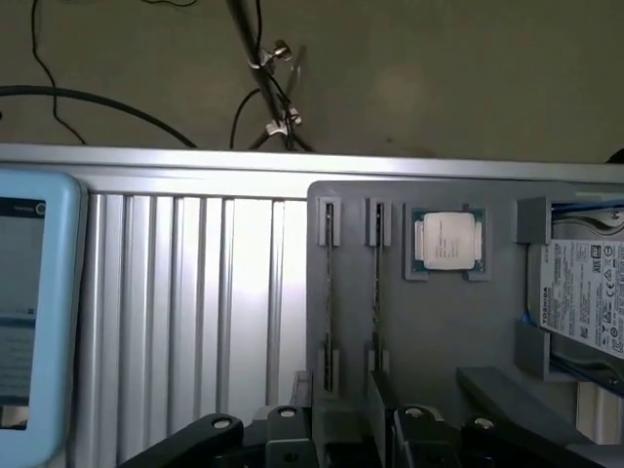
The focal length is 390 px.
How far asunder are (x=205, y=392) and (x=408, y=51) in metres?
1.163

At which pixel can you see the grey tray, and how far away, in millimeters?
(487,331), 295 millimeters

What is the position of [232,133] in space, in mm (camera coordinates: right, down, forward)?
(-234, -314, 1142)

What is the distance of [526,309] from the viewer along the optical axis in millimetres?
295

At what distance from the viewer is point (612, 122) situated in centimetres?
115.5

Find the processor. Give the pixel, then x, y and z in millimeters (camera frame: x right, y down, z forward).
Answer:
(449, 238), at (102, 0, 281)

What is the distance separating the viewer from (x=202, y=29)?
1159 millimetres

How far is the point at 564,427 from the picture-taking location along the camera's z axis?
195 millimetres

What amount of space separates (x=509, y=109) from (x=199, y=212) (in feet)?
3.804

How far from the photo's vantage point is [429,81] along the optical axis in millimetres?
1158

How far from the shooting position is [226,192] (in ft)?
0.994

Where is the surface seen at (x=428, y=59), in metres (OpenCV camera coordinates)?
(0.357, -0.543, 1.159)

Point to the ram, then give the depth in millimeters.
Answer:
[329, 293], 289 millimeters

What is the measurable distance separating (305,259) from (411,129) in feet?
3.187

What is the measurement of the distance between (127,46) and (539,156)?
4.261ft

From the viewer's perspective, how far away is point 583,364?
0.229 m

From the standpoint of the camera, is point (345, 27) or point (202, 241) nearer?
point (202, 241)

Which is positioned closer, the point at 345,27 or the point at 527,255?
the point at 527,255

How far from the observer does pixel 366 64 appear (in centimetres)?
115.7
